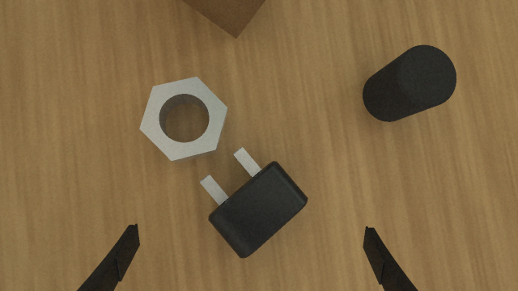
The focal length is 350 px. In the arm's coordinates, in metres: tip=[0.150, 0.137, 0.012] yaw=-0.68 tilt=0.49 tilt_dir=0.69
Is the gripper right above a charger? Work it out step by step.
Charger: pixel (254, 205)
Going straight down, the gripper lands at: (244, 223)
Offset right in the picture ≈ 0.005 m
Offset up in the picture ≈ 0.008 m
Picture right, in the arm's axes = (cos(yaw), sin(yaw)) = (cos(-0.68), sin(-0.68)) = (0.778, -0.629)
Picture up, in the arm's axes = (-sin(yaw), cos(yaw)) = (0.629, 0.778)
Move = offset right × picture right + offset up × picture up = 0.005 × (0.778, -0.629) + 0.008 × (0.629, 0.778) = (0.009, 0.003) m
New position = tip + move = (0.150, 0.137) + (0.009, 0.003) = (0.159, 0.140) m
Length of the move = √(0.009² + 0.003²) = 0.009 m
Lined up (within 0.02 m)? 0.009 < 0.02, so yes
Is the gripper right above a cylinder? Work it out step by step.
Cylinder: pixel (410, 84)
Going straight down, the gripper lands at: (244, 223)
Offset right in the picture ≈ 0.077 m
Offset up in the picture ≈ 0.066 m
Picture right, in the arm's axes = (cos(yaw), sin(yaw)) = (cos(-0.68), sin(-0.68)) = (0.778, -0.629)
Picture up, in the arm's axes = (-sin(yaw), cos(yaw)) = (0.629, 0.778)
Move = offset right × picture right + offset up × picture up = 0.077 × (0.778, -0.629) + 0.066 × (0.629, 0.778) = (0.101, 0.003) m
New position = tip + move = (0.150, 0.137) + (0.101, 0.003) = (0.251, 0.140) m
Length of the move = √(0.101² + 0.003²) = 0.101 m
Lined up (within 0.02 m)? 0.101 ≥ 0.02, so no
